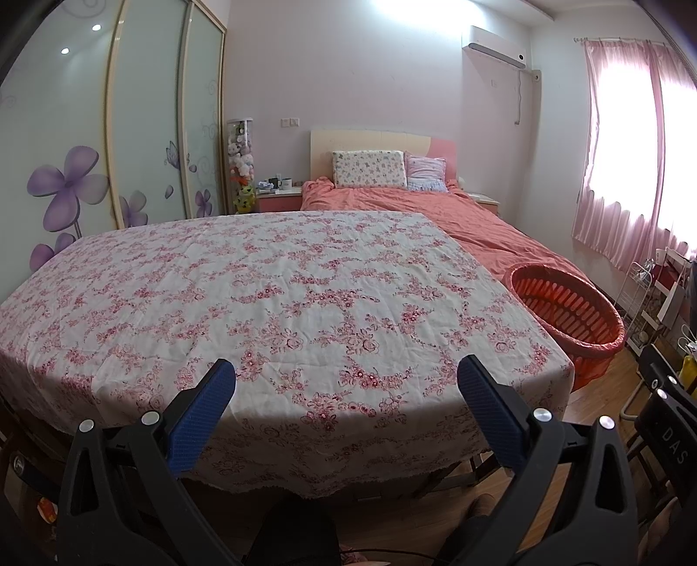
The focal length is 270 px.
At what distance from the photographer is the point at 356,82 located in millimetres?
2085

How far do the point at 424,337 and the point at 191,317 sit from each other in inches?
10.90

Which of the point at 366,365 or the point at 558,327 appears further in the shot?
the point at 558,327

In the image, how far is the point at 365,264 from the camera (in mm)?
429

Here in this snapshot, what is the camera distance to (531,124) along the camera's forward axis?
2321mm

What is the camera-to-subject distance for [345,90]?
2114mm

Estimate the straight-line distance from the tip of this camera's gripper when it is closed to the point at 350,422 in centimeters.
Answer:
10.2

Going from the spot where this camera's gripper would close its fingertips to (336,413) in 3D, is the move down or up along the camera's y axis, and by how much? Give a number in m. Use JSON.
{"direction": "down", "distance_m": 0.069}

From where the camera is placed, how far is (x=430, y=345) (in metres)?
0.27

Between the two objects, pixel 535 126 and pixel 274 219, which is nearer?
pixel 274 219

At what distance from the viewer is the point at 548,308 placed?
19.58 inches

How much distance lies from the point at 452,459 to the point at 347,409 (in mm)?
194

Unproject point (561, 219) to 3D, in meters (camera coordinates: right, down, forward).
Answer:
(2.347, -0.706, 2.193)

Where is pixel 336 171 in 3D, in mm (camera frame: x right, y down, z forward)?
(-101, -1000, 2242)

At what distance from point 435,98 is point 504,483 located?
3.10 meters

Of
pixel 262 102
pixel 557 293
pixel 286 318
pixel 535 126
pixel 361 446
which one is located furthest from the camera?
pixel 535 126

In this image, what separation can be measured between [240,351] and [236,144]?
2429 millimetres

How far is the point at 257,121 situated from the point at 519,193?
3.19 meters

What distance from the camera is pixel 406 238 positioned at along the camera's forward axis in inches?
21.13

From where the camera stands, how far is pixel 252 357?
24.5cm

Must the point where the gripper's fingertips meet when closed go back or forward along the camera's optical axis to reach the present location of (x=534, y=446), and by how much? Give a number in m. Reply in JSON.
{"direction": "back", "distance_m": 0.082}

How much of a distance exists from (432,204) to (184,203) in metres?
1.86

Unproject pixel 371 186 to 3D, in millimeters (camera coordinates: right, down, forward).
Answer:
(216, -864, 2283)

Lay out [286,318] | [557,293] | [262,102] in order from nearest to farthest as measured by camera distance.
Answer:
1. [286,318]
2. [557,293]
3. [262,102]

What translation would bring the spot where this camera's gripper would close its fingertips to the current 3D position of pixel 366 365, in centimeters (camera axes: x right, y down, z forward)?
(1.8, 4.2, 11.5)

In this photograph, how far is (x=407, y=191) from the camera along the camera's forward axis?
88.61 inches

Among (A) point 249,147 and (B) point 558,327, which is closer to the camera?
(B) point 558,327
